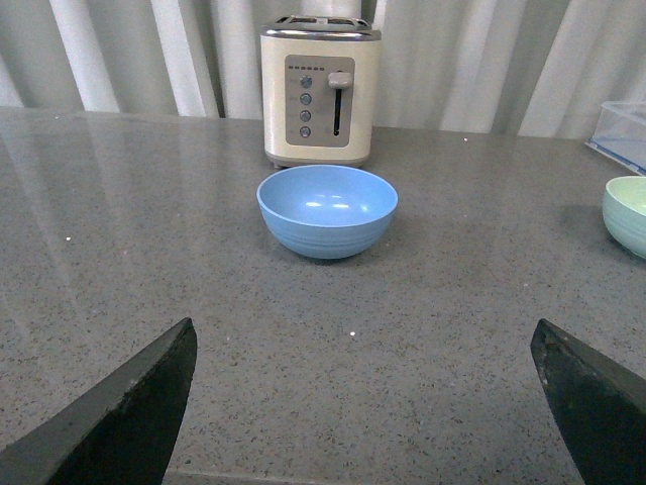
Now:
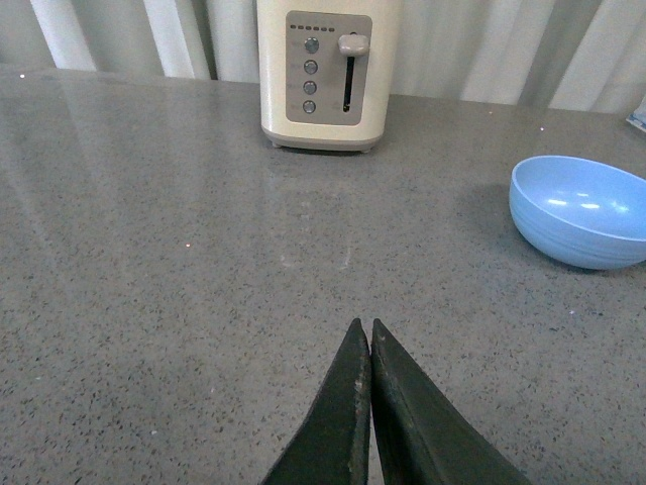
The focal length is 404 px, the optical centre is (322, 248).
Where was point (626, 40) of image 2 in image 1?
[575, 78]
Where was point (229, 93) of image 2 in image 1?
[236, 127]
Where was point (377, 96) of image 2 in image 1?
[361, 122]
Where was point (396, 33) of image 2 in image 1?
[375, 71]
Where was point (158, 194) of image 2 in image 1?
[178, 205]
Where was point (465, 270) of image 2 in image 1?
[437, 256]
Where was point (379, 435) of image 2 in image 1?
on the gripper
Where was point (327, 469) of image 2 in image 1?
on the gripper
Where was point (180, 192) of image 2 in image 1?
[196, 203]
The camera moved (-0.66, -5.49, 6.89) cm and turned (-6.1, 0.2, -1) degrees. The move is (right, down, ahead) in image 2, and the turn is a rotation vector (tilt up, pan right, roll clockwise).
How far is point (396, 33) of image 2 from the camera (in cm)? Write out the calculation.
In image 1: (375, 71)
Lens distortion: small
Corrected for the turn = (375, 71) rotated by (6.1, -0.2, 1) degrees = (380, 18)
Shift in x = 380 - 396 = -16 px
Pixels from centre = 380 - 322 = 58 px
Depth = (focal length * move right - pixels from centre * move ahead) / shift = (404 * (-0.66) - 58 * 6.89) / (-16) = (-266.64 - 399.62) / (-16) = -666.26 / (-16) = 41.6 cm
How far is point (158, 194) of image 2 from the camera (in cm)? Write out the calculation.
In image 1: (178, 205)
Lens distortion: small
Corrected for the turn = (178, 205) rotated by (6.1, -0.2, 1) degrees = (175, 158)
Shift in y = 158 - 194 = -36 px
Pixels from centre = 158 - 248 = -90 px
Depth = (focal length * move down - pixels from centre * move ahead) / shift = (404 * (-5.49) - (-90) * 6.89) / (-36) = (-2217.96 - (-620.1)) / (-36) = -1597.86 / (-36) = 44.4 cm
